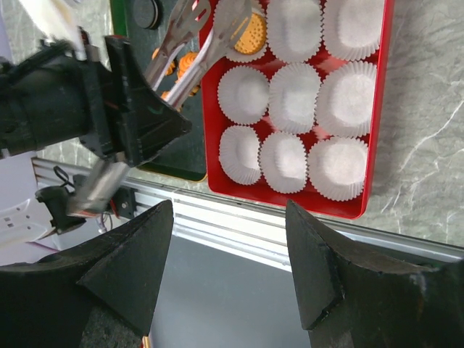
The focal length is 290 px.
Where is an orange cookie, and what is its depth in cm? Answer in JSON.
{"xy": [251, 41], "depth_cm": 35.1}
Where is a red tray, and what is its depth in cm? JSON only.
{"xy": [308, 199], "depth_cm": 35.6}
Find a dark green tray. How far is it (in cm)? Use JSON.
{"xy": [183, 161], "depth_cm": 48.1}
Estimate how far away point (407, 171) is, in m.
0.317
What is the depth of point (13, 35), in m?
0.641
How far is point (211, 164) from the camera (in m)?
0.387
